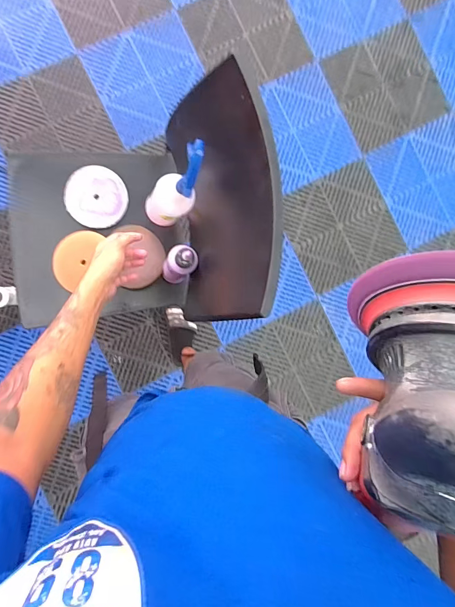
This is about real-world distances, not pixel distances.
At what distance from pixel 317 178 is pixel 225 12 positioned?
718 mm

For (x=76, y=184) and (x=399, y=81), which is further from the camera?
(x=399, y=81)

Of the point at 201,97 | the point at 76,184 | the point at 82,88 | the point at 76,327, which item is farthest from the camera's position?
the point at 82,88

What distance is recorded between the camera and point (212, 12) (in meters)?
1.28

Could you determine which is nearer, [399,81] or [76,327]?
[76,327]

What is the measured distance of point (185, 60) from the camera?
129.9 cm

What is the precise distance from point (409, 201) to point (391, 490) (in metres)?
1.44

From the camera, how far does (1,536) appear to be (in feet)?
0.79

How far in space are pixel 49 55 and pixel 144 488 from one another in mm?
1558

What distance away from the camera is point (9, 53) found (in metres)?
1.17

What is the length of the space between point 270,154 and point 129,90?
3.404ft

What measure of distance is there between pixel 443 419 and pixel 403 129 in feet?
5.07

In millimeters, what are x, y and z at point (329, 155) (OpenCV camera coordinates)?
(367, -578, 1406)

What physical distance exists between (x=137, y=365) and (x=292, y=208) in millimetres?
839

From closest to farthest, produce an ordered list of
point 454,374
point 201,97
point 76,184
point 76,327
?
point 454,374 < point 76,327 < point 201,97 < point 76,184

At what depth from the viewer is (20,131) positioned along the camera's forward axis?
122.3 centimetres

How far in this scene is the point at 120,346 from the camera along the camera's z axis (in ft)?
4.36

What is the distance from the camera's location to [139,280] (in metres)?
0.84

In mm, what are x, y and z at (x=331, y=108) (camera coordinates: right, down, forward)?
(377, -757, 1395)

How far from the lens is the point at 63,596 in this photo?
0.568 ft

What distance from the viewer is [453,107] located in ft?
4.86

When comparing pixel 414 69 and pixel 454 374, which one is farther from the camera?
pixel 414 69

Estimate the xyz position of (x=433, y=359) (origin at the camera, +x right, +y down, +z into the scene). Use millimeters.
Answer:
(127, 33, 257)
